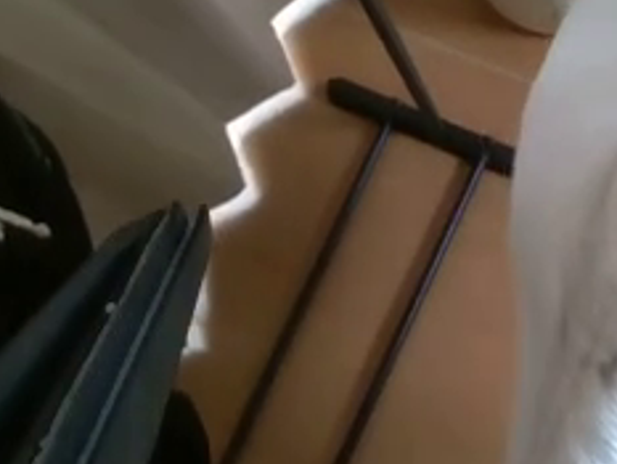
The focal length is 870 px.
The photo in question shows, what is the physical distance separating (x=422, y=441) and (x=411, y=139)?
472mm

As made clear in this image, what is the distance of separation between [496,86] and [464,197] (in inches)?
7.61

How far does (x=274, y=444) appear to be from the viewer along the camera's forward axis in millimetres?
1334

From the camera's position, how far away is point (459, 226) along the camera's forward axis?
4.298ft

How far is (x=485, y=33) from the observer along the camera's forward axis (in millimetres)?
1378

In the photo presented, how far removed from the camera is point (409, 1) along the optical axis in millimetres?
1446

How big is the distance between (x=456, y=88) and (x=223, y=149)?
384 millimetres

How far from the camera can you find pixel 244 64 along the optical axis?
1371 millimetres

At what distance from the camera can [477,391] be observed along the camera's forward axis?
1.24m

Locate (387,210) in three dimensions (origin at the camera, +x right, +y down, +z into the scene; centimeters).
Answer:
(12.9, -3.3, 135.9)

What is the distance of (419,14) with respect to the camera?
4.705ft

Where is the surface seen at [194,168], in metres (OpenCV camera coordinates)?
(-0.164, -0.095, 1.364)

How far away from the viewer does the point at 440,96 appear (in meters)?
1.38

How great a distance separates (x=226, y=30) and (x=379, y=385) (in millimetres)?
562

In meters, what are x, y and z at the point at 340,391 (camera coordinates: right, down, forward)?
(0.052, 0.241, 1.313)

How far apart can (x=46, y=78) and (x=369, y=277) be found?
54.1cm

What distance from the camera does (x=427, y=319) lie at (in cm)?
129.3
